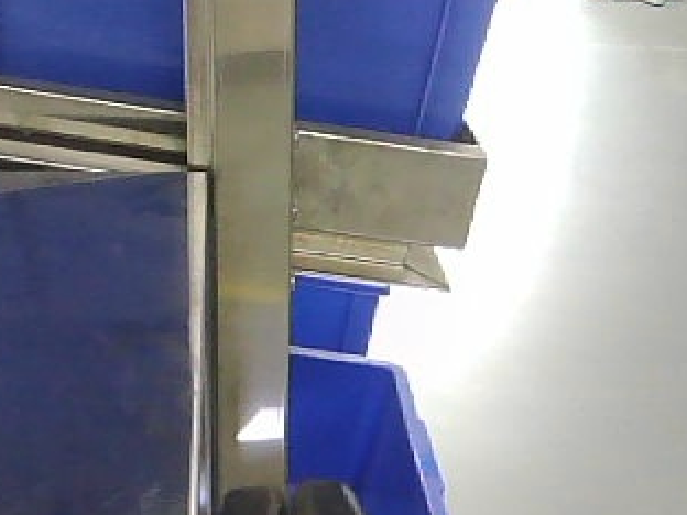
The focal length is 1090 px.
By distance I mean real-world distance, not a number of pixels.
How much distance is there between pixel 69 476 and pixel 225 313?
313 millimetres

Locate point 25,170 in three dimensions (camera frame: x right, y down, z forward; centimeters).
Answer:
(-19.7, -5.4, 66.9)

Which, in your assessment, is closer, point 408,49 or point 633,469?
point 408,49

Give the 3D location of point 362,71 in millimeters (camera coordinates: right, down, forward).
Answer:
(13, -127, 752)

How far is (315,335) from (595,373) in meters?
0.879

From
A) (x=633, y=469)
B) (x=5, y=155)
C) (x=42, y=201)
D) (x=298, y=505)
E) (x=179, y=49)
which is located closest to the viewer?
(x=298, y=505)

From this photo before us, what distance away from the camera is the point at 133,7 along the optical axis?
2.334ft

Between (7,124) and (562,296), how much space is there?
182.9 cm

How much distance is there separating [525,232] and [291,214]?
2054 mm

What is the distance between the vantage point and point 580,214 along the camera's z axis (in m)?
2.785

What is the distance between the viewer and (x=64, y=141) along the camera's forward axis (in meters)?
0.693

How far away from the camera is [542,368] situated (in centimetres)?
209.9

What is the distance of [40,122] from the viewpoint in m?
0.686

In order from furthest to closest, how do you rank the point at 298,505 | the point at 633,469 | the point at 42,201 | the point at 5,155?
1. the point at 633,469
2. the point at 5,155
3. the point at 42,201
4. the point at 298,505

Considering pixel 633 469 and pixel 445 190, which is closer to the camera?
pixel 445 190

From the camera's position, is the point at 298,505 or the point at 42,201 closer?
the point at 298,505

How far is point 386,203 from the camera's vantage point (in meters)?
0.746

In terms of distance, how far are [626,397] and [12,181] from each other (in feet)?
5.180

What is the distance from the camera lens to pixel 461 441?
73.60 inches

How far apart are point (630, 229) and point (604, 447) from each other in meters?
0.952

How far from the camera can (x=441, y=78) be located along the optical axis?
0.756m

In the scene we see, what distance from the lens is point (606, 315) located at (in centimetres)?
229.9

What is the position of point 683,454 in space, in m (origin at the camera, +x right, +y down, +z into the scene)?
(0.567, 0.331, 1.858)
